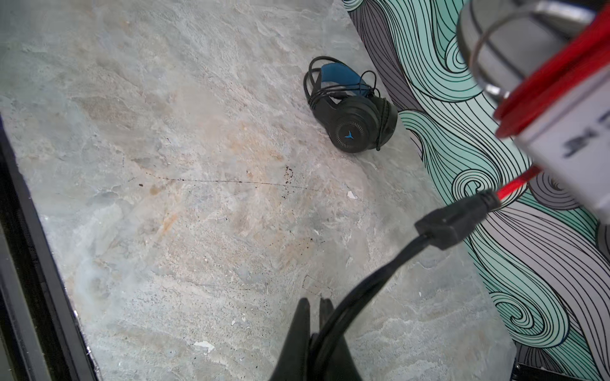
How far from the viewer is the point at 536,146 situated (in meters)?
0.069

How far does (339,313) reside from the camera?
81 mm

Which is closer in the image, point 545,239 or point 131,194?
point 131,194

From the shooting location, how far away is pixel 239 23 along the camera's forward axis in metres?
0.421

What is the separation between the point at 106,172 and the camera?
25.1 cm

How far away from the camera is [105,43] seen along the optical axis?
0.951 ft

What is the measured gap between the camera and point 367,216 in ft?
1.453

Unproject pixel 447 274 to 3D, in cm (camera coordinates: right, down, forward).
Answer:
(32.3, 19.9, 52.1)

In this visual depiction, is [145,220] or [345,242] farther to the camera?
[345,242]

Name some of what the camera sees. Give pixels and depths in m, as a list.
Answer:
- black headphones [350, 112]: 0.383 m

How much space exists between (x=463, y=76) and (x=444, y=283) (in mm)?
466

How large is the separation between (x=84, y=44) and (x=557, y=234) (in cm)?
89.9

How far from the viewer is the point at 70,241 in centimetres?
22.0

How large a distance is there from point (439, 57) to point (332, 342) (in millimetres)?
667

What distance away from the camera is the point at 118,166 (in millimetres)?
259

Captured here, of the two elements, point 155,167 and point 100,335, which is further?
point 155,167

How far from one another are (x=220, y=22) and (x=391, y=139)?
449 mm

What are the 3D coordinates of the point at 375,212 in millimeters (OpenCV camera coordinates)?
(132, 50, 459)
